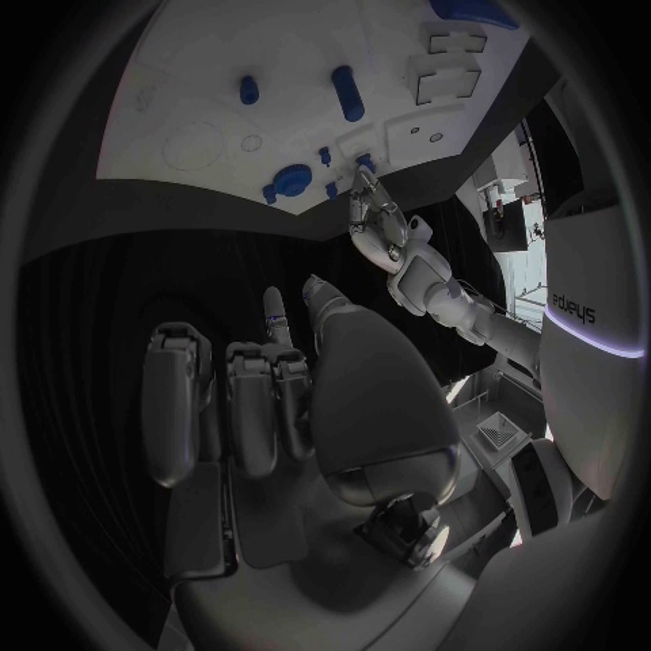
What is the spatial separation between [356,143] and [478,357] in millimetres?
1626

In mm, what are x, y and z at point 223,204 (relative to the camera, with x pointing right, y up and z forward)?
(-160, 158, 247)

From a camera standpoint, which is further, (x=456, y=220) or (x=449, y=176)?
(x=456, y=220)

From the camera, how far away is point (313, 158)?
21.8 centimetres

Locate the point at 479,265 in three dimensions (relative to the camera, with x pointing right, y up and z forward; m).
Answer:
(1.352, 0.408, 1.174)

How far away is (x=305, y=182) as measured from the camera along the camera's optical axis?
24.8cm

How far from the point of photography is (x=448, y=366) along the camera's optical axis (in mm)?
1133

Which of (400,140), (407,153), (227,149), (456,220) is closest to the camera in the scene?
(227,149)

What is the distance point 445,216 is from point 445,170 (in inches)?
44.45

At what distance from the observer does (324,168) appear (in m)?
0.254

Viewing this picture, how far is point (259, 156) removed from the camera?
0.585 ft

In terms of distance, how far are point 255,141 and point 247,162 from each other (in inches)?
1.28

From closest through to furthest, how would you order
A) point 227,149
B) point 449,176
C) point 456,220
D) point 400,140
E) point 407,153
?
point 227,149 < point 400,140 < point 407,153 < point 449,176 < point 456,220

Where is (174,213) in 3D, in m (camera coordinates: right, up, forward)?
(-0.221, 0.134, 0.201)

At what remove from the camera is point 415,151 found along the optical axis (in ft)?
0.752

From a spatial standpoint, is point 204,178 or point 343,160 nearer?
point 204,178

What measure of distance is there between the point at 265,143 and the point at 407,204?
606mm

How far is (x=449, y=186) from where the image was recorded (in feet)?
1.407

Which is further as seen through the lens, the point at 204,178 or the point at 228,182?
the point at 228,182

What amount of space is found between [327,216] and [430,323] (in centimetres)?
96.1

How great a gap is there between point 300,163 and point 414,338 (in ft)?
3.660

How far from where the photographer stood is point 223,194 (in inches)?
8.78

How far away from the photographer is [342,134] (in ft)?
0.600
